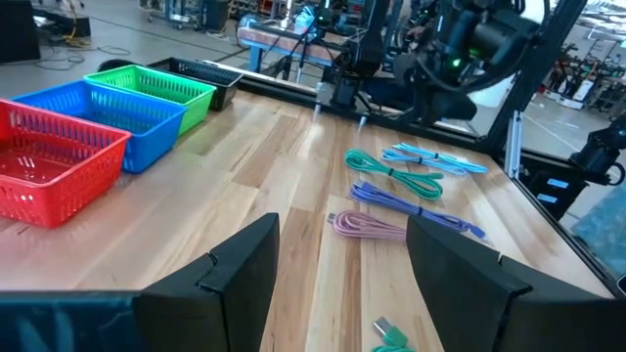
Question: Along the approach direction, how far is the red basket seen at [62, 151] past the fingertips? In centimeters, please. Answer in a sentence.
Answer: The forward offset of the red basket seen at [62, 151] from the gripper's fingertips along the tool axis is 24.2 centimeters.

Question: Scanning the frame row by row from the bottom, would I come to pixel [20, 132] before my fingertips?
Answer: No.

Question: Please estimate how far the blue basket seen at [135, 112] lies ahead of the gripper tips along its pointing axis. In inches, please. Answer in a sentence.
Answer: The approach-axis offset between the TCP and the blue basket seen at [135, 112] is 13.7 inches.

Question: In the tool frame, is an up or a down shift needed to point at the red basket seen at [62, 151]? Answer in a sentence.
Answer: In the gripper frame, pointing straight at the red basket seen at [62, 151] requires the gripper to move down.

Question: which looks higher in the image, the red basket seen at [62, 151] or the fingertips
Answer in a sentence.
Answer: The red basket seen at [62, 151] is higher in the image.

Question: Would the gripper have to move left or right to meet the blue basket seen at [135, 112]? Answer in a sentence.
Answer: With the gripper as reference, the blue basket seen at [135, 112] sits to the left.

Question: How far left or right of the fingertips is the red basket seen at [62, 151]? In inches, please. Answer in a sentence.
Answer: Taken left-right from the claw, the red basket seen at [62, 151] is located 11.6 inches to the left.

